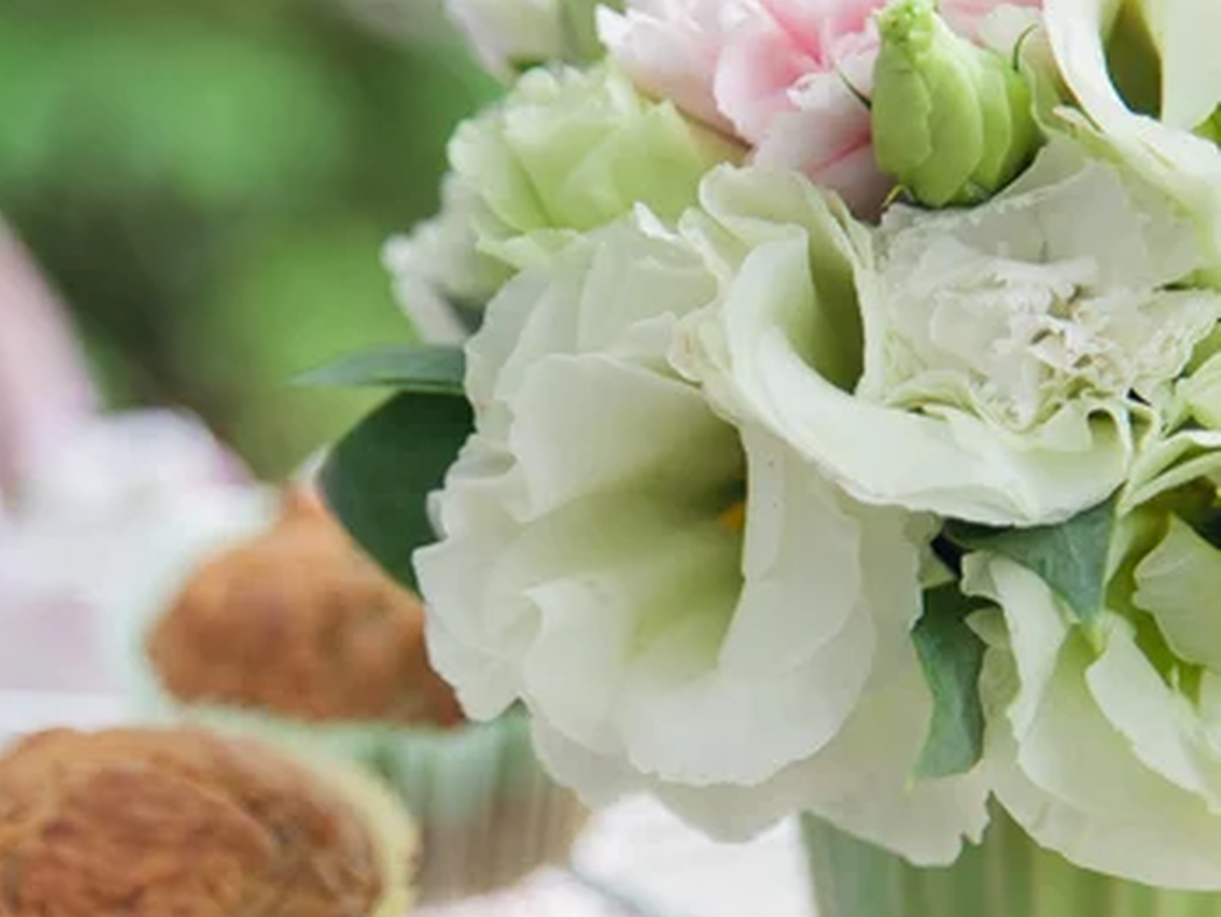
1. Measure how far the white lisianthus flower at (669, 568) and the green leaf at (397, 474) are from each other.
approximately 6.7 cm
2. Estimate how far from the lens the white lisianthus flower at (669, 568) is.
approximately 41.4 cm
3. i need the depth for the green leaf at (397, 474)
approximately 47.1 cm
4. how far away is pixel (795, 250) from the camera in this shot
approximately 39.7 cm
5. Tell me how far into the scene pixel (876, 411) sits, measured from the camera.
approximately 38.8 cm
